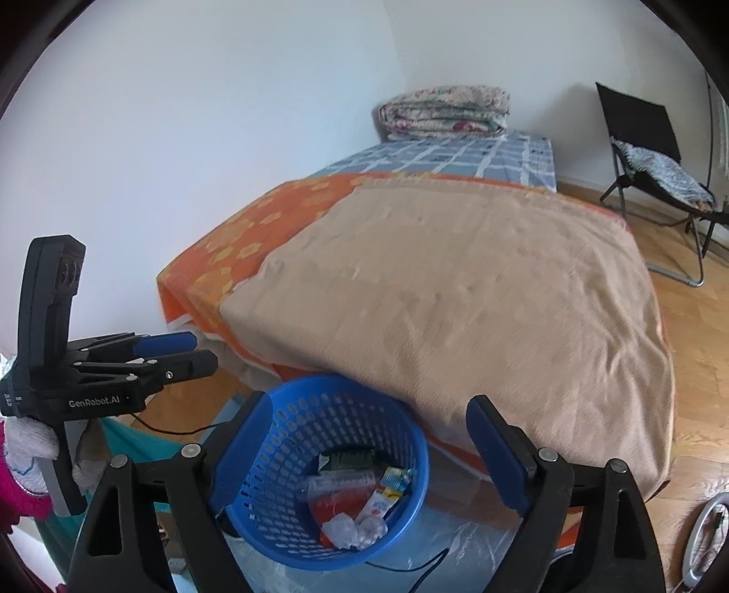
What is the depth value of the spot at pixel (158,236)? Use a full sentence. The distance between the lens and the spot at pixel (158,236) is 68.8 cm.
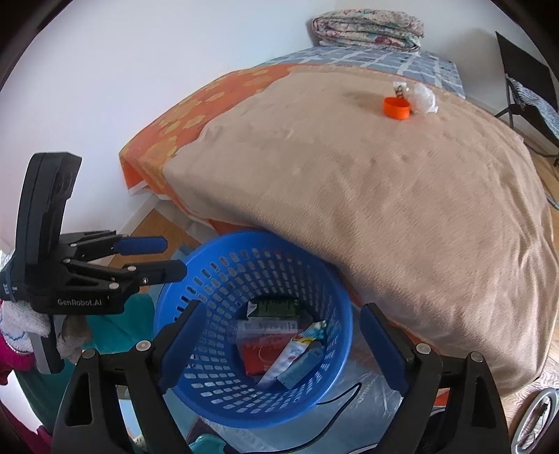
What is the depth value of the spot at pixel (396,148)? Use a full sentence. The distance between the lens and the spot at pixel (396,148) is 23.5 cm.
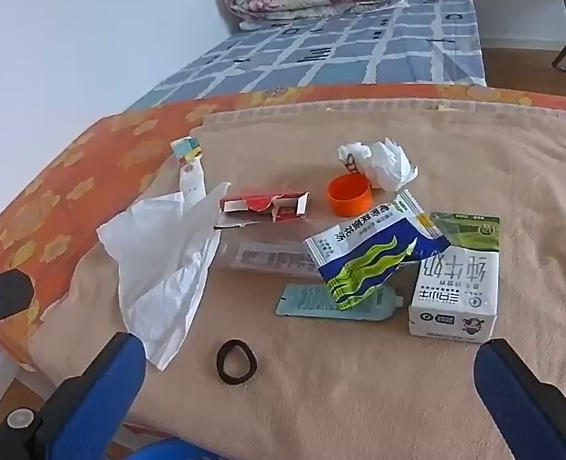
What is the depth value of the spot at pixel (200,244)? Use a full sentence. The distance between the lens and the spot at pixel (200,244) is 37.3 cm.
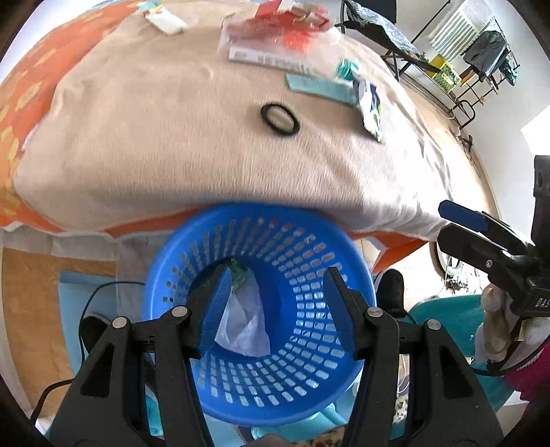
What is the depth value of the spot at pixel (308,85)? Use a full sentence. The distance between the lens and the spot at pixel (308,85) is 22.0 cm.
